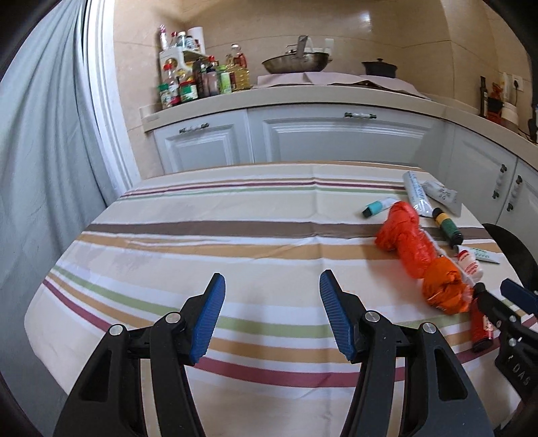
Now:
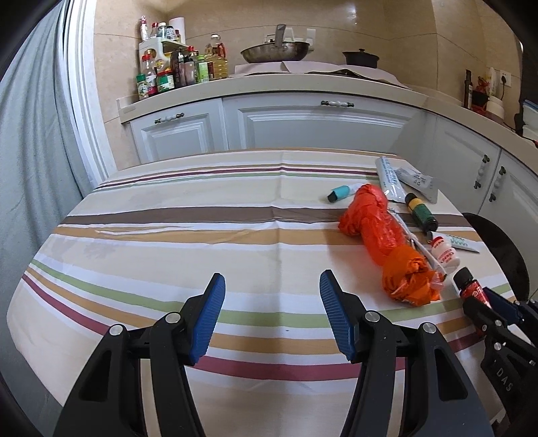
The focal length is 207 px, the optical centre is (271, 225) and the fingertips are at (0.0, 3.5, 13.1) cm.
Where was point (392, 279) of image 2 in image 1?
[431, 288]
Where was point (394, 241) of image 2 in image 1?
[427, 255]
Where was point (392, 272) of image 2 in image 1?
[429, 284]
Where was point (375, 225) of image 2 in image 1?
[411, 240]
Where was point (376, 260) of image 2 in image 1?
[413, 273]
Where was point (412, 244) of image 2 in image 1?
[443, 258]
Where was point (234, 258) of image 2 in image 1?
[279, 273]
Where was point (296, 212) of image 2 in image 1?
[333, 228]
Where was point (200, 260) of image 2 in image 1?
[245, 274]
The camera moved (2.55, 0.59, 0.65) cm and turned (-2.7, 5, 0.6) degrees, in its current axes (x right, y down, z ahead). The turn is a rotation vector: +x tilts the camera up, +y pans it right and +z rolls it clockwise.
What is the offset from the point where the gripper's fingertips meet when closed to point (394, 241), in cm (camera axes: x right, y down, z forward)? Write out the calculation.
Match in image 1: (427, 255)
Lens distortion: too large to triangulate
Depth by eye ≈ 15.7 cm
Right of the camera ≈ 10.7 cm
Down from the camera ≈ 1.3 cm
From the fingertips = (right, down, depth) - fingertips = (10.7, 1.3, 15.7) - (0.0, 3.5, 13.1) = (10.7, -2.2, 2.6) cm
Would the fingertips close on that exact spot? no
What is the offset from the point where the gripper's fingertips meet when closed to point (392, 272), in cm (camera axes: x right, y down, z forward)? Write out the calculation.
Match in image 1: (429, 284)
Lens distortion: too large to triangulate
Depth by eye ≈ 14.0 cm
Right of the camera ≈ 9.6 cm
Down from the camera ≈ 3.7 cm
From the fingertips = (right, down, depth) - fingertips = (9.6, 3.7, 14.0) - (0.0, 3.5, 13.1) = (9.6, 0.2, 0.9) cm
Would the fingertips close on that exact spot? no
